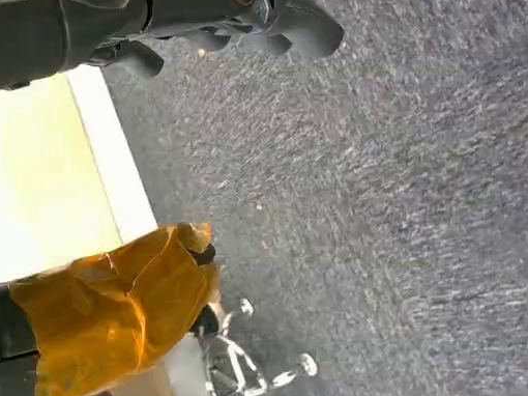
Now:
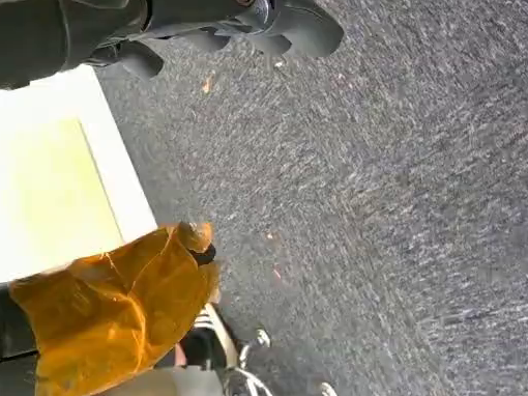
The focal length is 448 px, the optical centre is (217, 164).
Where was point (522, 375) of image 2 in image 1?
[504, 357]
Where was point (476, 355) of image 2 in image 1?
[460, 335]
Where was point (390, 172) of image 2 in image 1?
[389, 149]
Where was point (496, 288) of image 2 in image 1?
[487, 271]
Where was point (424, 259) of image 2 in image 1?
[417, 239]
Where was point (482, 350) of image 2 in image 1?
[467, 331]
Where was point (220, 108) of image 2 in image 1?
[215, 73]
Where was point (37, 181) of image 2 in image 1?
[22, 139]
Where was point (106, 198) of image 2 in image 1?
[93, 160]
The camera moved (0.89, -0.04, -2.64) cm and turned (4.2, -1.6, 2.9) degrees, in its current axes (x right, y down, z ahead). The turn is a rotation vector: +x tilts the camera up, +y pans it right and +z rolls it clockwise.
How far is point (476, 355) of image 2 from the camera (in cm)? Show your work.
In image 1: (460, 335)
Lens distortion: small
Corrected for the turn = (460, 335) rotated by (-4.2, 1.6, -2.9) degrees = (494, 363)
Shift in x = 494 - 476 = 18 px
Pixels from centre = 494 - 217 = 277 px
Depth = (focal length · move right - pixels from centre · move ahead) / shift = (448 · 0.89 - 277 · (-2.64)) / 18 = (398.72 - (-731.28)) / 18 = 1130 / 18 = 62.8 cm
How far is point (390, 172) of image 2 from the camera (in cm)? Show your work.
In image 1: (389, 149)
Lens distortion: small
Corrected for the turn = (389, 149) rotated by (-4.2, 1.6, -2.9) degrees = (403, 173)
Shift in x = 403 - 390 = 13 px
Pixels from centre = 403 - 217 = 186 px
Depth = (focal length · move right - pixels from centre · move ahead) / shift = (448 · 0.89 - 186 · (-2.64)) / 13 = (398.72 - (-491.04)) / 13 = 889.76 / 13 = 68.4 cm
